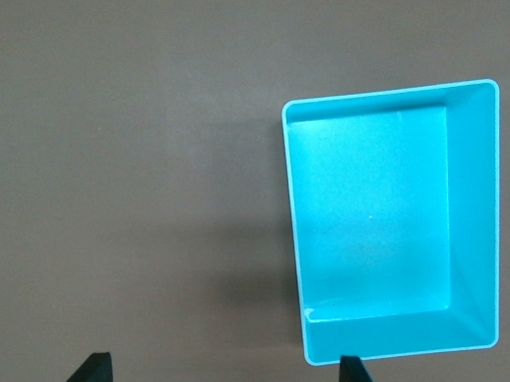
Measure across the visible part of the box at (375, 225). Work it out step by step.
True size ≈ 25.5 cm
Opposite edges: (293, 233), (499, 213)
Apparent size = √((499 - 293)² + (233 - 213)²) = 207 px
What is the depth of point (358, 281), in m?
0.562
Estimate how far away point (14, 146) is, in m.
0.534
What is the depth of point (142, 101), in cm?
52.3
